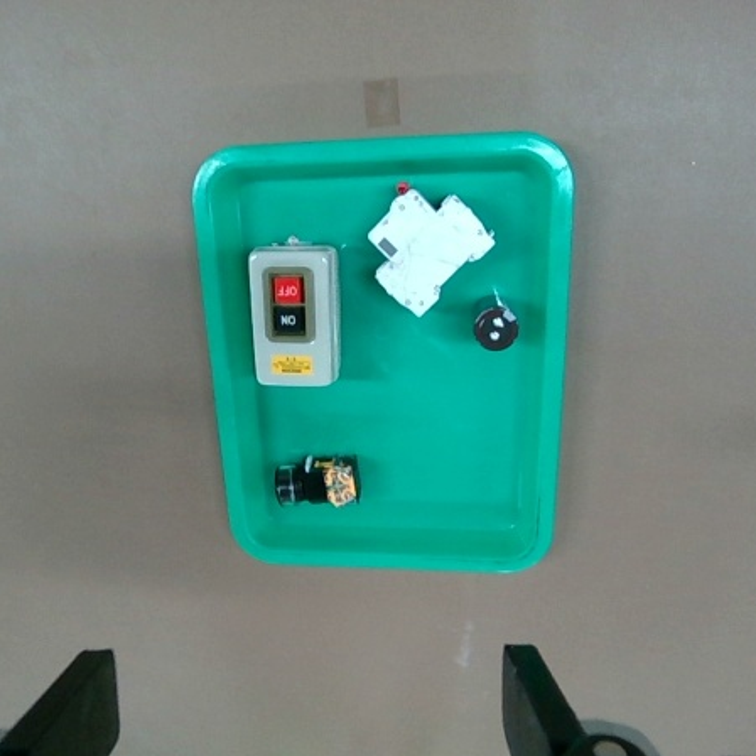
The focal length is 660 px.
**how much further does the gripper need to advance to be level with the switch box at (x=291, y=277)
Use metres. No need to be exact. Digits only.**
0.30

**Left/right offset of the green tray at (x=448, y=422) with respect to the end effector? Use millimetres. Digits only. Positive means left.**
-84

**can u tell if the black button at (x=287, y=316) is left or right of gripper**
left

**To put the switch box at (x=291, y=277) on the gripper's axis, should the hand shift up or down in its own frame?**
up

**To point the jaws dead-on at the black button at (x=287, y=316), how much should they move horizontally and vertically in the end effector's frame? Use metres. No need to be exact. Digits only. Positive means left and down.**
(0.04, -0.10)

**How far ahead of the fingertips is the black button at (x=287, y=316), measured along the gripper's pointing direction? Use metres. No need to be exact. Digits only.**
0.31

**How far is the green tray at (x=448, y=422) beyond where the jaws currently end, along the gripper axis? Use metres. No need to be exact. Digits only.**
0.36

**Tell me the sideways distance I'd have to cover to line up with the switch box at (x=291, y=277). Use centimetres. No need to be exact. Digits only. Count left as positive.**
3

